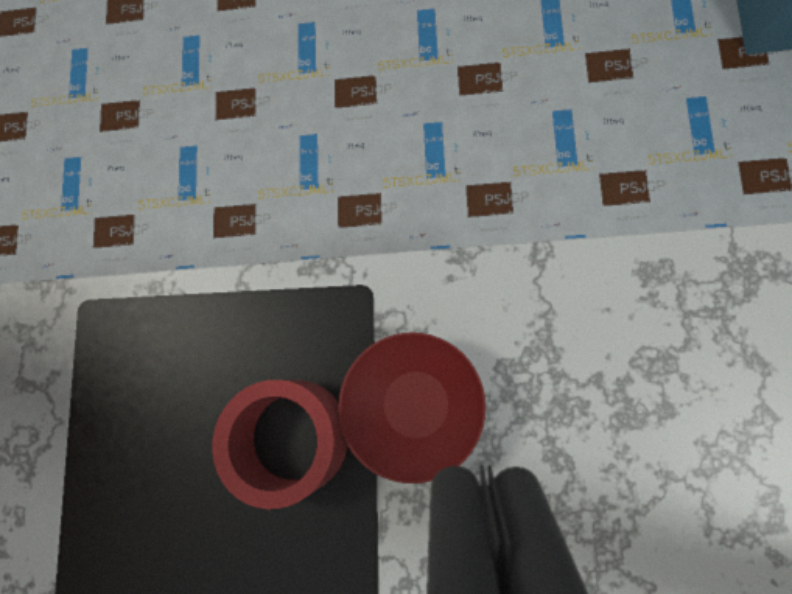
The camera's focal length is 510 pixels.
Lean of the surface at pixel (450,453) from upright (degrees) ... 45°
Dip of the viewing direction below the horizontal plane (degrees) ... 77°
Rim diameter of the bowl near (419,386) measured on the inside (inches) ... 4.7 inches
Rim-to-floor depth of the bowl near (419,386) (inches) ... 1.2 inches
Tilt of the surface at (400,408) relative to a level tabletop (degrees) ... 0°
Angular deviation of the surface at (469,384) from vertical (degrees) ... 45°
